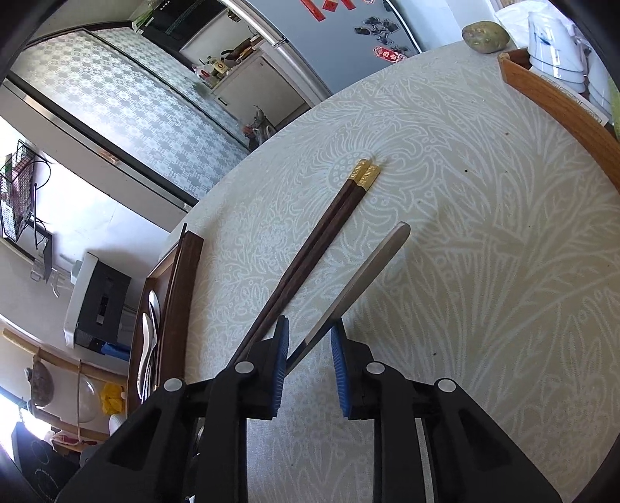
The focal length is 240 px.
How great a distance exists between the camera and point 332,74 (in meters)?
0.575

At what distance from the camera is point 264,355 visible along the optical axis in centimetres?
9.0

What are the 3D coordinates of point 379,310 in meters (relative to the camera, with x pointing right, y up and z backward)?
(0.037, -0.026, -0.121)

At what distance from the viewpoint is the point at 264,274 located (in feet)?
0.635

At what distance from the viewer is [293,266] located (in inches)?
6.58

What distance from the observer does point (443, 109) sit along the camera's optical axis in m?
0.148

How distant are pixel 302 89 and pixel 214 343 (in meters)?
1.185

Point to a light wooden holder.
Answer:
(543,93)

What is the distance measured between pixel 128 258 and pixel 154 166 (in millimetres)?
401

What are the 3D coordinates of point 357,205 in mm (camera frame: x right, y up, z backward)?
(34, 39, -163)

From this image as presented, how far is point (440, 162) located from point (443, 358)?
0.401 ft

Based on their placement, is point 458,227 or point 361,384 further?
point 458,227

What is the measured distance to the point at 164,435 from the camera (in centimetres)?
4.3

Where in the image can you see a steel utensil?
[371, 266]

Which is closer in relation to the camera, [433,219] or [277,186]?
[433,219]

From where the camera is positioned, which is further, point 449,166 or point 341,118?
point 341,118

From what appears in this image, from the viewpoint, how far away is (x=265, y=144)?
34.1 centimetres

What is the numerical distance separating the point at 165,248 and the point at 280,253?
1.304 feet

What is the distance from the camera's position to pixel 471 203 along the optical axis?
109 mm
